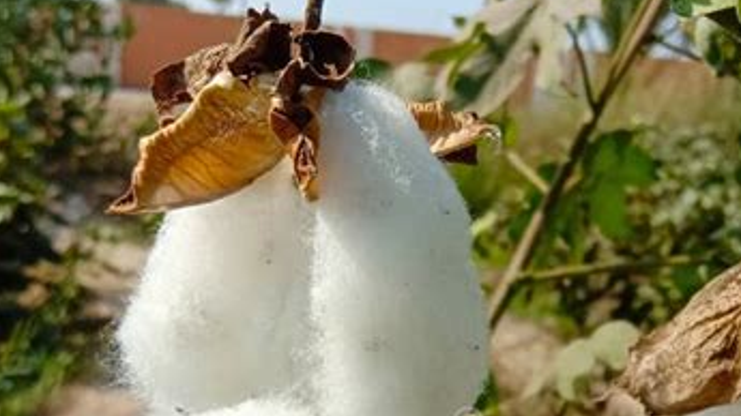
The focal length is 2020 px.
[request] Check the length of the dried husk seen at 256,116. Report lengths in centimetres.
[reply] Roughly 4.6 centimeters.
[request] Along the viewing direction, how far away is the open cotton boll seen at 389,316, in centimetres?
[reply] That's 25.8 centimeters.
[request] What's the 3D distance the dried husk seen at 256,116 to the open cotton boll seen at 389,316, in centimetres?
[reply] Around 3.3 centimeters, point to point.
